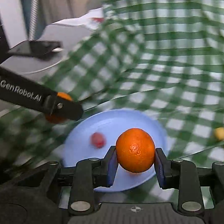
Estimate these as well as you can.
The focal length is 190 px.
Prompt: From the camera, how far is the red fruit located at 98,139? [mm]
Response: 368 millimeters

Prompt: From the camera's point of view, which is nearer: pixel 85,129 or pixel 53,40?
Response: pixel 85,129

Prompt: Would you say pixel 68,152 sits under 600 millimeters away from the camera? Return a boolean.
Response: true

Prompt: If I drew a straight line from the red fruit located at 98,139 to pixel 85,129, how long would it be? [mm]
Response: 54 millimeters

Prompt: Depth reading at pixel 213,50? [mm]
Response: 495 millimeters

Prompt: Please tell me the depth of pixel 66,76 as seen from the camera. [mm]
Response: 452 millimeters

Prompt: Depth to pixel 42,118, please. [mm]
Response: 388 millimeters

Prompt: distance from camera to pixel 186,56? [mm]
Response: 562 millimeters

